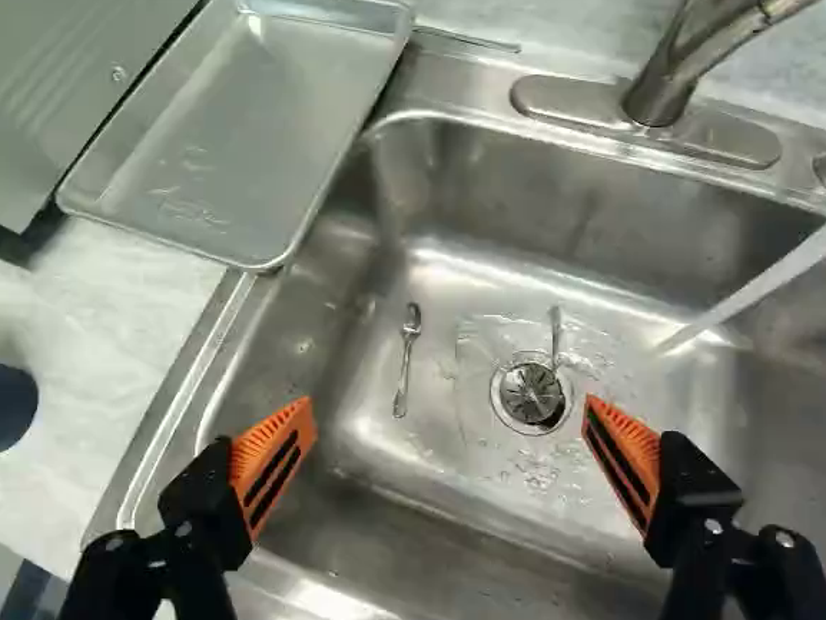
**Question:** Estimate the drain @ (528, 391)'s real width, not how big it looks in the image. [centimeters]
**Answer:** 9.8

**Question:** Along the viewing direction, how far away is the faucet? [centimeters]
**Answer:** 19.9

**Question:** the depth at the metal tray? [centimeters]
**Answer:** 31.7

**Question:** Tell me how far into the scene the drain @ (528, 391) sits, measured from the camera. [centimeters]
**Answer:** 46.5

